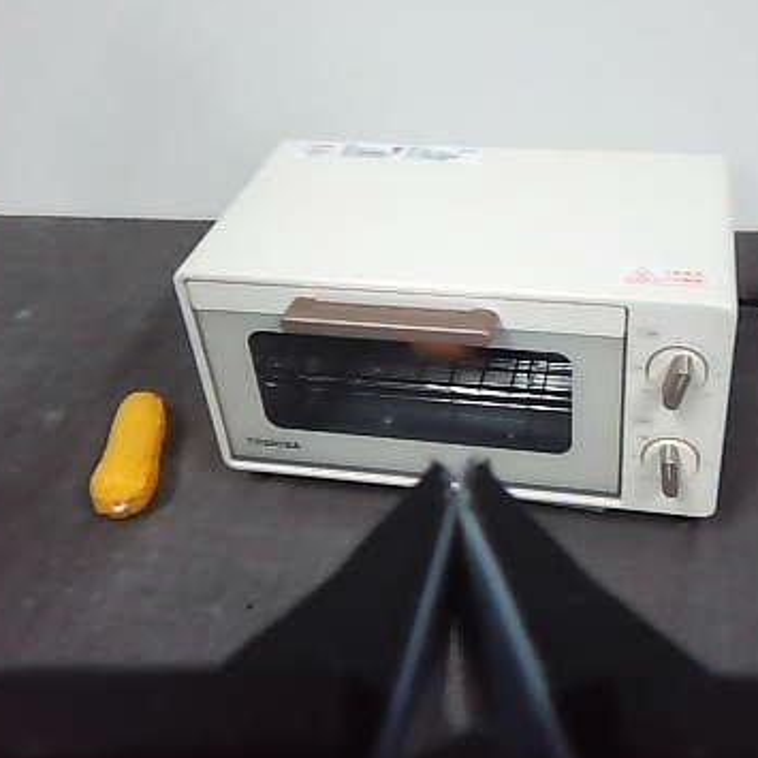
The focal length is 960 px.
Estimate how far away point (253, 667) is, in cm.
7.8
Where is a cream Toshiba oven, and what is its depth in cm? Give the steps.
Position in the image: (402, 306)
Edges: (182, 307), (732, 337)
Size in pixels = √((732 − 182)² + (337 − 307)²) = 551 px
Real size ≈ 35.2 cm
Distance from the camera = focal length × real size / size in pixels = 960 × 35.2 / 551 = 61.3 cm
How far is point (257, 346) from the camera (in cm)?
64.9
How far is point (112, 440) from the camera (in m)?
0.74
